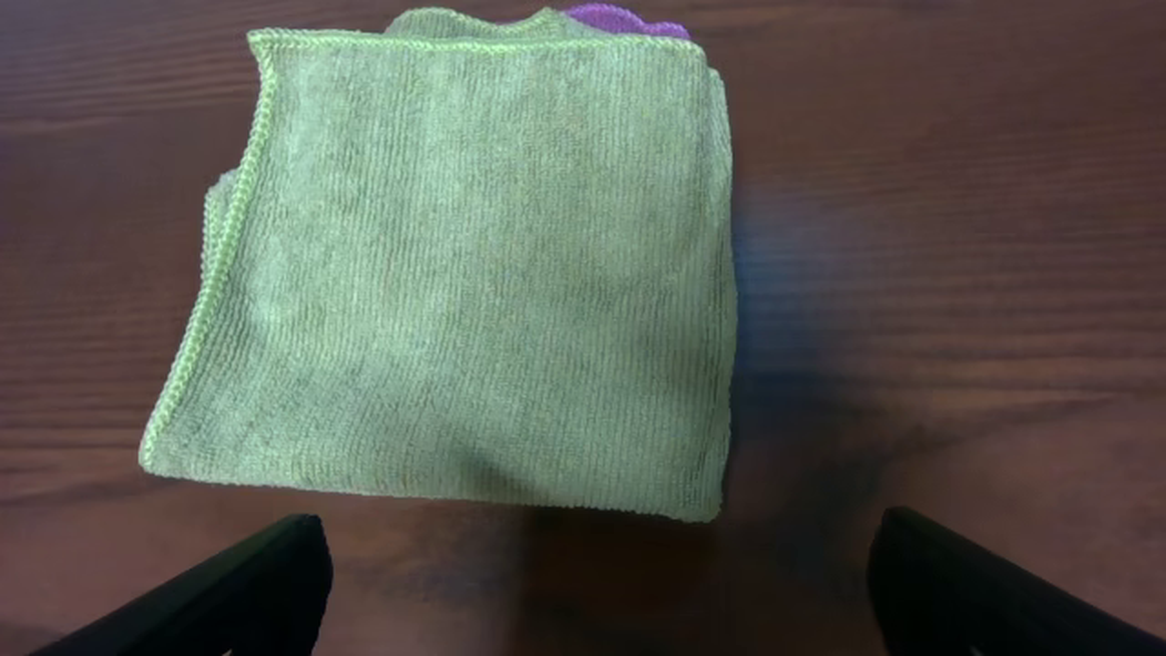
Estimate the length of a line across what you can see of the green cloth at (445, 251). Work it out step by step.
Real size ≈ 15.1 cm
Endpoints: (206, 232), (731, 275)
Apparent size = √((731 − 206)² + (275 − 232)²) = 527 px
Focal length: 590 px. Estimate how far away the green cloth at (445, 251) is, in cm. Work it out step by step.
Distance from the camera = focal length × real size ÷ apparent size = 590 × 15.1 ÷ 527 = 16.9 cm
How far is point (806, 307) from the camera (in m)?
0.196
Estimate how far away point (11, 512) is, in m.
0.204
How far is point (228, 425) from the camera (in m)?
0.153
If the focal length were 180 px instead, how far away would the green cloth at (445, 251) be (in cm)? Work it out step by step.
Distance from the camera = focal length × real size ÷ apparent size = 180 × 15.1 ÷ 527 = 5.2 cm
